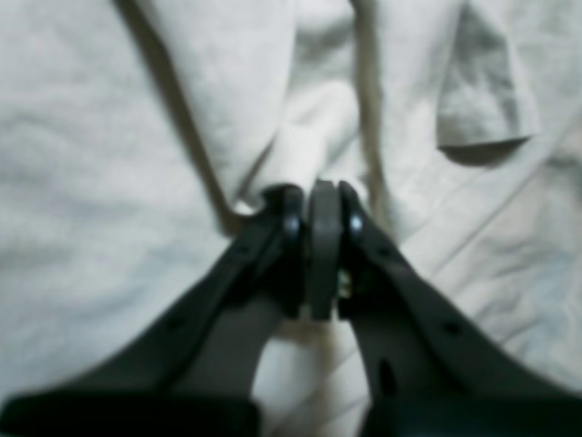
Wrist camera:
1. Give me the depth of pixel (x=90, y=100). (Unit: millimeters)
I'd say 97 mm.
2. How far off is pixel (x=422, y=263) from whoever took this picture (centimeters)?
About 14.3 cm.
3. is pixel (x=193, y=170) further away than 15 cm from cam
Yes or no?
No.
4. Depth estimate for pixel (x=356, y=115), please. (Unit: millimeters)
I'd estimate 128 mm.
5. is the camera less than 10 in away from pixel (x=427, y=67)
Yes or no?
Yes.
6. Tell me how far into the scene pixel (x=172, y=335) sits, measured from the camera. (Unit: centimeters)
Approximately 6.2 cm.
